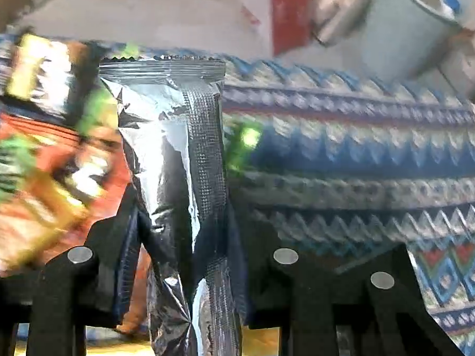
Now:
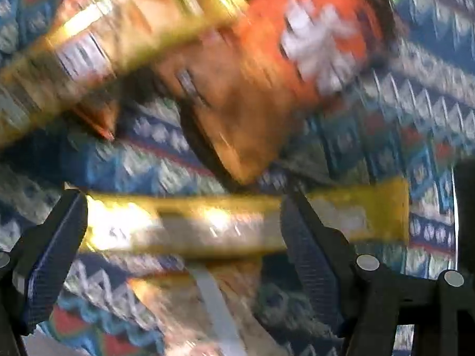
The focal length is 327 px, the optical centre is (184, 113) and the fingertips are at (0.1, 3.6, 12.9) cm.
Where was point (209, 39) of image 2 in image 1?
[66, 239]
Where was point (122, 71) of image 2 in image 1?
[16, 265]
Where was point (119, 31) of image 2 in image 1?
[3, 241]
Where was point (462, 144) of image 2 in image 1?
[350, 250]
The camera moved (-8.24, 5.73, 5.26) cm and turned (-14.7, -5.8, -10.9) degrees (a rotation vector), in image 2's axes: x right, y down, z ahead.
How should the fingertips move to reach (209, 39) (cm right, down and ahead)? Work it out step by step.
Same point in image 1: (66, 239)
Lens distortion: too large to triangulate
Estimated depth ≈ 17.4 cm
Right of the camera = (x − centre x) × depth ÷ focal length = (209 − 184) × 17.4 ÷ 327 = 1.3 cm
Down from the camera = (y − centre y) × depth ÷ focal length = (39 − 113) × 17.4 ÷ 327 = -3.9 cm
Offset = (right, down, depth) − fingertips = (1.3, -3.9, 17.4) − (0.1, 3.6, 12.9) = (1.2, -7.5, 4.5) cm
Would closing now pinch that exact spot? no
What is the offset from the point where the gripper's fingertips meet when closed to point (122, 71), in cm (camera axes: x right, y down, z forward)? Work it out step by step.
Same point in image 1: (16, 265)
Lens distortion: too large to triangulate
Estimated depth ≈ 17.4 cm
Right of the camera = (x − centre x) × depth ÷ focal length = (122 − 184) × 17.4 ÷ 327 = -3.3 cm
Down from the camera = (y − centre y) × depth ÷ focal length = (71 − 113) × 17.4 ÷ 327 = -2.2 cm
Offset = (right, down, depth) − fingertips = (-3.3, -2.2, 17.4) − (0.1, 3.6, 12.9) = (-3.4, -5.8, 4.5) cm
Would closing now pinch that exact spot? no
